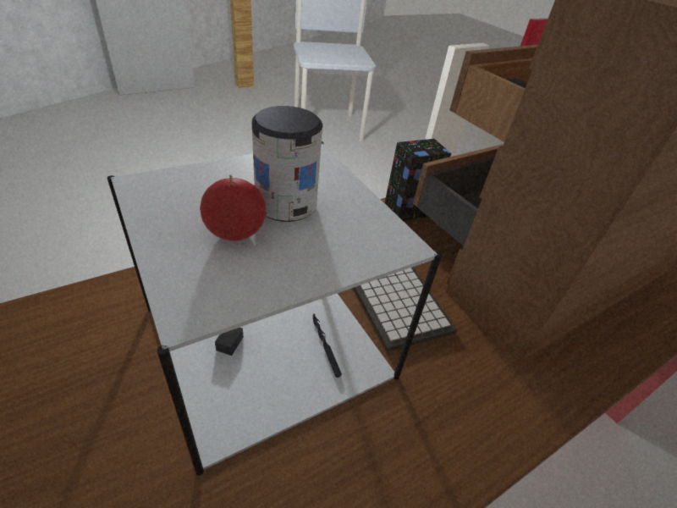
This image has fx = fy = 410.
Prompt: does the block at <228, 341> exceed 30 centimeters in distance from the camera
Answer in JSON.
Response: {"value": true}

Prompt: Looking at this photo, what's the depth of the box at <410, 174>? Use cm. Answer in JSON.
Response: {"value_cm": 84.5}

Prompt: How far away from the viewer does point <305, 12> sit? Use cm. Answer in JSON.
Response: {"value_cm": 245.9}

Prompt: Let me know the depth of the can at <287, 161>. Use cm. Answer in JSON.
Response: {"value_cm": 42.5}

Prompt: Work out how far point <251, 233> is from the camera's viewpoint. Use cm. Answer in JSON.
Response: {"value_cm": 43.0}

